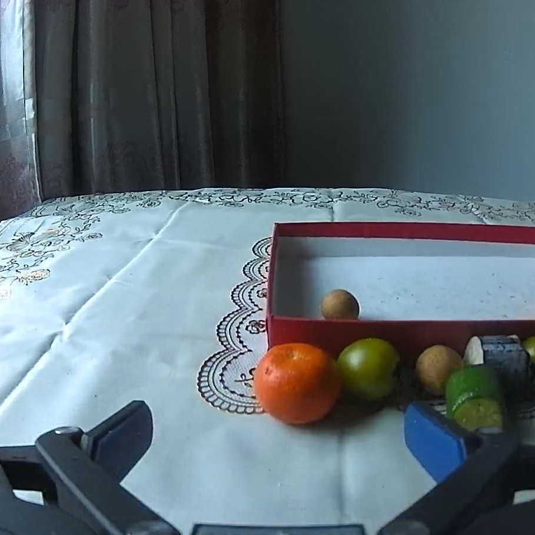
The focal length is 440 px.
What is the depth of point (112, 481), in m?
0.076
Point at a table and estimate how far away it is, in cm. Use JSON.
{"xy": [86, 305], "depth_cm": 33.6}
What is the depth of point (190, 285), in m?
0.368
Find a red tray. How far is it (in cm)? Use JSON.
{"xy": [463, 334], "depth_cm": 24.2}
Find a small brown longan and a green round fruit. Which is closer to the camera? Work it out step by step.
Small brown longan: at (339, 305), depth ≈ 28.9 cm
Green round fruit: at (369, 368), depth ≈ 22.3 cm
Compare the depths: 22.3 < 28.9
Answer: green round fruit
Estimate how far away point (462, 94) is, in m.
1.016
